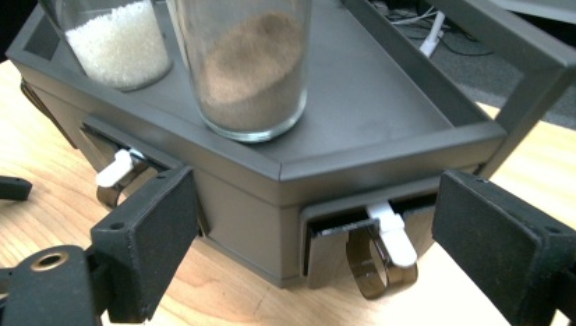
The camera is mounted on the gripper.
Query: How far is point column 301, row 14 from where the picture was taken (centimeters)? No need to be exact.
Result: 14 cm
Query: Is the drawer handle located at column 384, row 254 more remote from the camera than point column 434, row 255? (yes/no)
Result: no
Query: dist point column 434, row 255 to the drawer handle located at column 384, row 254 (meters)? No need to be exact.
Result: 0.10 m
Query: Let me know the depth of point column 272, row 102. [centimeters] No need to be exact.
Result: 16 cm
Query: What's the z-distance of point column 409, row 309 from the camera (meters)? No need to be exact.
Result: 0.17 m
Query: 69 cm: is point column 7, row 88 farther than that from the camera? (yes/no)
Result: no
